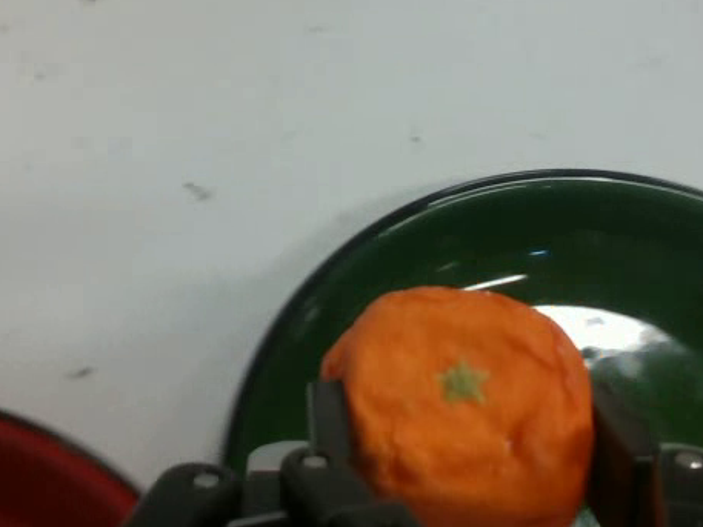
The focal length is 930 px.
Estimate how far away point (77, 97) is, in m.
0.363
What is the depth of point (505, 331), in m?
0.169
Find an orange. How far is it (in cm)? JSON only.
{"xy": [459, 421], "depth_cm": 15.6}
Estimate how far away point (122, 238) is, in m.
0.340
